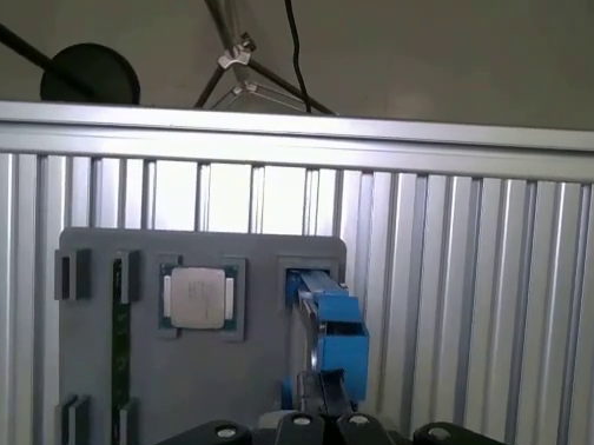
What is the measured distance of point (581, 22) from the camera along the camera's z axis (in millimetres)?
1206

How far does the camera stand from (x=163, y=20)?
118.6 cm

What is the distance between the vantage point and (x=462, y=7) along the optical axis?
119.9 cm

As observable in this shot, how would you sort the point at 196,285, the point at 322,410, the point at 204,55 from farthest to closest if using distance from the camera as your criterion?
1. the point at 204,55
2. the point at 196,285
3. the point at 322,410

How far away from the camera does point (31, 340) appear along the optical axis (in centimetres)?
33.6

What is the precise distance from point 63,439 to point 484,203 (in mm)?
345

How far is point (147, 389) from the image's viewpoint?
0.329m

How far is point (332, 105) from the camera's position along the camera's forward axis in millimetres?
1191

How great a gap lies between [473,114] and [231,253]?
1.044 metres

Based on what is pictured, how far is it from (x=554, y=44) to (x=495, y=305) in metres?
1.124

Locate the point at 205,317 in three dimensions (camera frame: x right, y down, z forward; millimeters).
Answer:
(-64, 66, 316)

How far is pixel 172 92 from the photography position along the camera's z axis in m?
1.190

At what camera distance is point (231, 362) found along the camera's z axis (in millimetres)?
330

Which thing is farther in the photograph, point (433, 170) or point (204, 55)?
point (204, 55)

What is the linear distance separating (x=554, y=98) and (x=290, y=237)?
1142mm

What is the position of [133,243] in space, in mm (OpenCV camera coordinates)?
(-117, 15, 328)

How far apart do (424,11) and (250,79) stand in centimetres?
50.8

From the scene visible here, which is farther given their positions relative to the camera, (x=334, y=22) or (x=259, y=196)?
(x=334, y=22)

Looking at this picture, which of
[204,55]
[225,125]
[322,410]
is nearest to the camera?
[322,410]

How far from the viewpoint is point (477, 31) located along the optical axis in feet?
3.938

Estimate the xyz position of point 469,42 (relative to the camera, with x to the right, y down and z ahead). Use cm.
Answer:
(43.7, -45.5, 120.0)

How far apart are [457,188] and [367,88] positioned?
2.987ft

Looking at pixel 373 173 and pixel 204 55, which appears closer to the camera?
pixel 373 173
